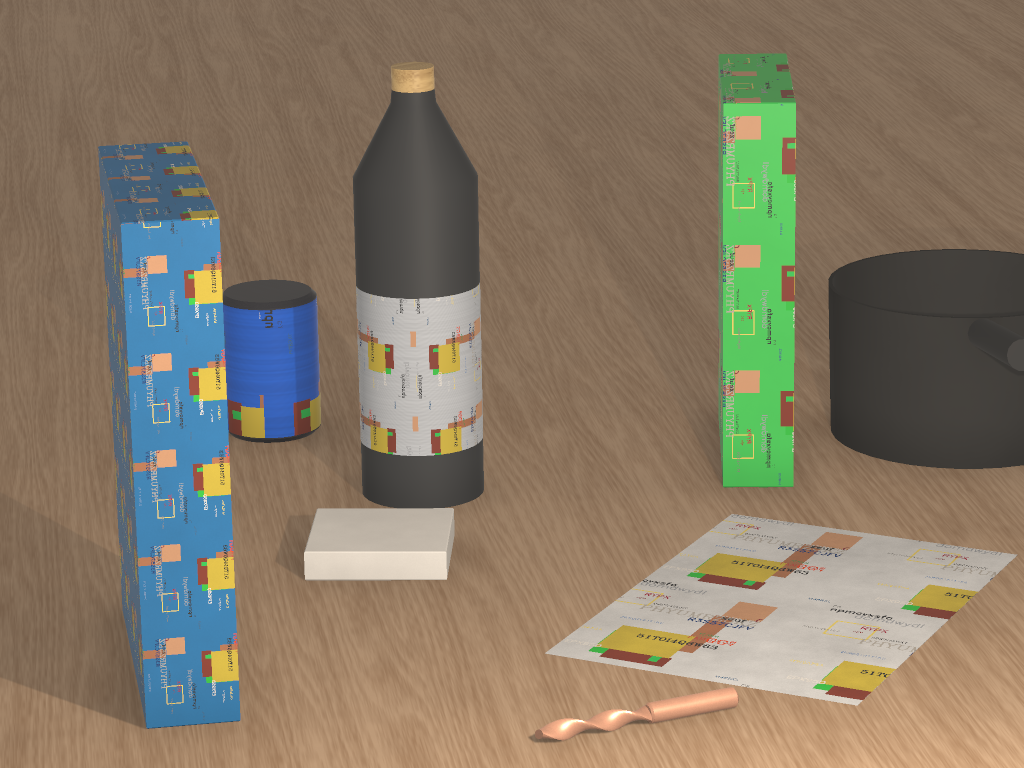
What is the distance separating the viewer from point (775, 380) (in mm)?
2428

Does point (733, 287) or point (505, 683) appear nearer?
point (505, 683)

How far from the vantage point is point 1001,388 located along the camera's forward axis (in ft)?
8.095

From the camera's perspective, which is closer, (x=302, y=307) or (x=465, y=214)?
(x=465, y=214)

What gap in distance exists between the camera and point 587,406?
2650mm

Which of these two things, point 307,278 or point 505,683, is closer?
point 505,683

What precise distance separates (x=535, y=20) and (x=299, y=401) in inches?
67.80

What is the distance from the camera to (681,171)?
11.206ft

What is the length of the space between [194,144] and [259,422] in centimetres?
105.4

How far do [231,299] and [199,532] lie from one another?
0.569 m

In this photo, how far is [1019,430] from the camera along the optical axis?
248.1 cm

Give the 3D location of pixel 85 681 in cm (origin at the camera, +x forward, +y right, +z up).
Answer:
(211.1, -26.4, -18.4)

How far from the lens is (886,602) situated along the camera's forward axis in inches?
87.42

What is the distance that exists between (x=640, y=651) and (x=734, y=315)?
35.7 centimetres

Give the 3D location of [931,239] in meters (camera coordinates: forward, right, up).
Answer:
(3.135, 0.386, 0.133)

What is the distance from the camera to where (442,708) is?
2.058m

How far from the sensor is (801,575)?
2272mm
